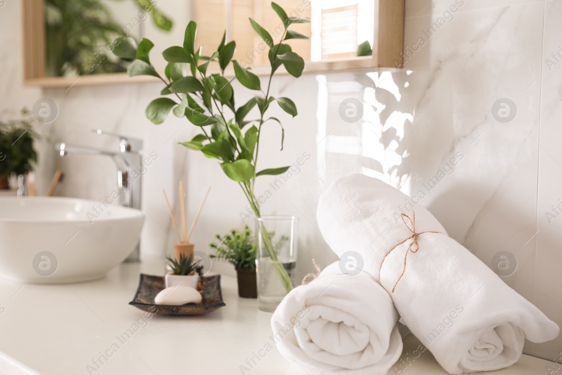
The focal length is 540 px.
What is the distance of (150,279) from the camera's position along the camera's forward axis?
114cm

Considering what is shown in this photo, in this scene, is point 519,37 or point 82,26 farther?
point 82,26

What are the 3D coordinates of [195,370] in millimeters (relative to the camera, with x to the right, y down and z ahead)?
(-113, 241, 718)

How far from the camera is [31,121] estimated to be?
1.96 metres

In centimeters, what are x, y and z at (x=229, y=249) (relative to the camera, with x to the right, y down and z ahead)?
(-11, 13, 114)

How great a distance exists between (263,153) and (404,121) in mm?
382

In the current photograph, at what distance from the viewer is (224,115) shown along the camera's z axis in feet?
4.21

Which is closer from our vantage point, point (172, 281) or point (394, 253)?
point (394, 253)

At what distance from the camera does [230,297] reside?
111 cm

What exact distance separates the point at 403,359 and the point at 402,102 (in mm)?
434

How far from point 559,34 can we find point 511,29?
0.07 metres

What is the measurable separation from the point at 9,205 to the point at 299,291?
3.61 ft

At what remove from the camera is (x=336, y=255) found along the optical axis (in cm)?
107

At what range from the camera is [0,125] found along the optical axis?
188 cm

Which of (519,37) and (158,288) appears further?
(158,288)

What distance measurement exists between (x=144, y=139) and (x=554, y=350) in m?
1.16

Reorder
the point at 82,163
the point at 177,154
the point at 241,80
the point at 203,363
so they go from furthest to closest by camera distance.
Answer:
1. the point at 82,163
2. the point at 177,154
3. the point at 241,80
4. the point at 203,363

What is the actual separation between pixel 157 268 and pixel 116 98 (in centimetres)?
58

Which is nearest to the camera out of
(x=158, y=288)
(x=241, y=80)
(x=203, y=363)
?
(x=203, y=363)

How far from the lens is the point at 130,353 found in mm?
772

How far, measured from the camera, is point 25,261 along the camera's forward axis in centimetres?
111

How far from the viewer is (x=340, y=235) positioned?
83 cm

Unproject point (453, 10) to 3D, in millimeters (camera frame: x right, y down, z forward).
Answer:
(279, -285, 881)
